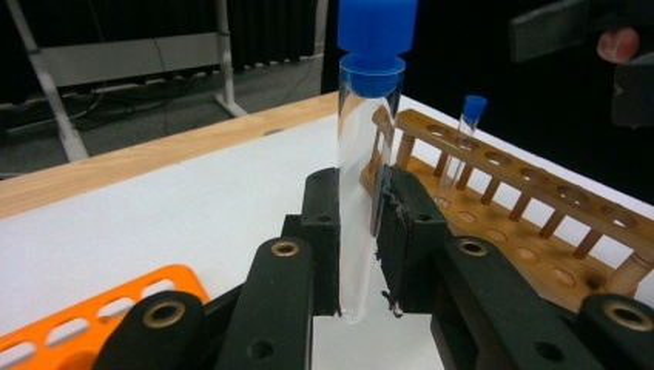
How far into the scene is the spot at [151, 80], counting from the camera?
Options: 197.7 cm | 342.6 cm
197.7 cm
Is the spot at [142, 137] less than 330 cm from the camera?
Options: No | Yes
Yes
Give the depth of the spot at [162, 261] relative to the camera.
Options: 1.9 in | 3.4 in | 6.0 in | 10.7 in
10.7 in
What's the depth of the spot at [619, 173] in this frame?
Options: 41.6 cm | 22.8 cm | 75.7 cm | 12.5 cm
75.7 cm
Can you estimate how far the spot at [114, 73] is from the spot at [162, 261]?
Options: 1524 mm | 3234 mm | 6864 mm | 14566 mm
1524 mm
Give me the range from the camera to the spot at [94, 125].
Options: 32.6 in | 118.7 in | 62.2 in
62.2 in
